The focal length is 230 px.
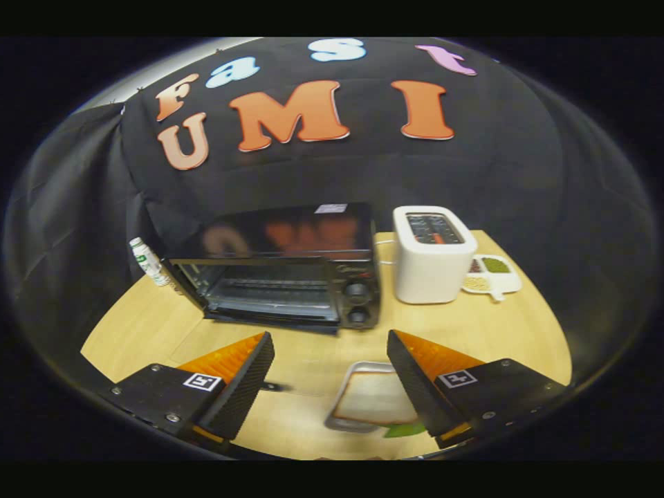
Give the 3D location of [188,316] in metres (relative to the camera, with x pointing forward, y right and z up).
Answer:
(0.455, -0.354, -0.187)

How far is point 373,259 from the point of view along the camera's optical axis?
0.267 metres

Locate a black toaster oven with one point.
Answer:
(286, 267)

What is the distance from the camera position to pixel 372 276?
0.272 metres

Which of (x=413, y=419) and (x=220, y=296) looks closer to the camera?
(x=413, y=419)

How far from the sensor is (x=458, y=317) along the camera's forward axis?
1.146 ft

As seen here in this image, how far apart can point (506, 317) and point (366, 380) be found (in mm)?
293

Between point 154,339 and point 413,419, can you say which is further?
point 154,339

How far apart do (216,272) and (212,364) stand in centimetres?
42.4

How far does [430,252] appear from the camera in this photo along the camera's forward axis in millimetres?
313

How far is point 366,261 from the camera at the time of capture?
0.865ft

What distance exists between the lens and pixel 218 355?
0.309 feet

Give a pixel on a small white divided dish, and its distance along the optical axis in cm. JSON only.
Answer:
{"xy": [494, 273], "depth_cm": 42.2}

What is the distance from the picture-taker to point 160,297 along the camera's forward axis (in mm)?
538

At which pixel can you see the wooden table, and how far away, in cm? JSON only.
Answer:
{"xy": [497, 326], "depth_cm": 30.6}

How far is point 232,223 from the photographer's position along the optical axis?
448mm

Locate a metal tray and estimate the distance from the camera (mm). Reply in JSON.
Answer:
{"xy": [353, 425], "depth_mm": 204}

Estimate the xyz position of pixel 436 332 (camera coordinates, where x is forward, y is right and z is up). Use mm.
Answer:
(331, 178, -160)

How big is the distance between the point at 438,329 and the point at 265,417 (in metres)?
0.324

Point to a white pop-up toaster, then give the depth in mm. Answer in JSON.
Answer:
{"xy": [431, 254], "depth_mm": 313}

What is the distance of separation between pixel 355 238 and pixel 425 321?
214 millimetres

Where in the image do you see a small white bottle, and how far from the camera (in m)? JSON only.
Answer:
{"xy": [149, 261], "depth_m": 0.555}
